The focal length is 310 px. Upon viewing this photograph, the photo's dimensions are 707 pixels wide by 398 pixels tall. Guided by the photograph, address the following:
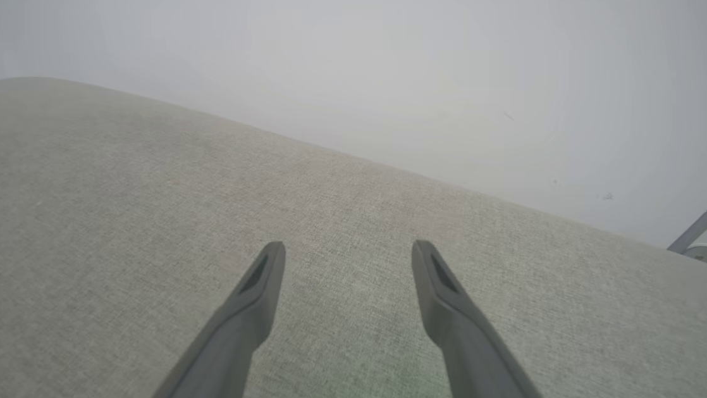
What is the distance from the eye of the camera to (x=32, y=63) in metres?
0.605

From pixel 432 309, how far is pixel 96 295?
6.71 inches

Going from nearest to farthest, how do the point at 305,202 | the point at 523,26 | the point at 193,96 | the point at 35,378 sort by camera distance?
the point at 35,378
the point at 305,202
the point at 523,26
the point at 193,96

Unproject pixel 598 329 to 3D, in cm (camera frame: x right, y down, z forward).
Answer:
(13.8, 7.4, 17.7)

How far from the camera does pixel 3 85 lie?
38.6 centimetres

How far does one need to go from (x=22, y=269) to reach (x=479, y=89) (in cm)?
42.2

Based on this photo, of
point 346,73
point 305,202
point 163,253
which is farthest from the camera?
point 346,73

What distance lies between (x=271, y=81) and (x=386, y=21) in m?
0.182

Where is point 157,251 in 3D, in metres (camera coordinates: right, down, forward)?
(-0.116, 0.031, 0.179)

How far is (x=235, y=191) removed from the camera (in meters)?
0.230

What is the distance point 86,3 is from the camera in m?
0.468

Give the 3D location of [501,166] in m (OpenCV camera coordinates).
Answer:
(0.190, -0.041, 0.408)

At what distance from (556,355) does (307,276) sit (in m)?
0.137

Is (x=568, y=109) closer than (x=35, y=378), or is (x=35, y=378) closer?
(x=35, y=378)

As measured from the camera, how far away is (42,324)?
139 millimetres

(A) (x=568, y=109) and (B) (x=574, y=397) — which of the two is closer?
(B) (x=574, y=397)

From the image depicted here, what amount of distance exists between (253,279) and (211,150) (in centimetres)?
22.1

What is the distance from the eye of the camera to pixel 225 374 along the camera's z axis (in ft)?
0.213

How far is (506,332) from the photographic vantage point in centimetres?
16.8

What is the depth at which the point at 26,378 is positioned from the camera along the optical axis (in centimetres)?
12.2

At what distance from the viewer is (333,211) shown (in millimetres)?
225

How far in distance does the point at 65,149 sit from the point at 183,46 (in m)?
0.273

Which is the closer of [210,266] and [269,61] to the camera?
[210,266]
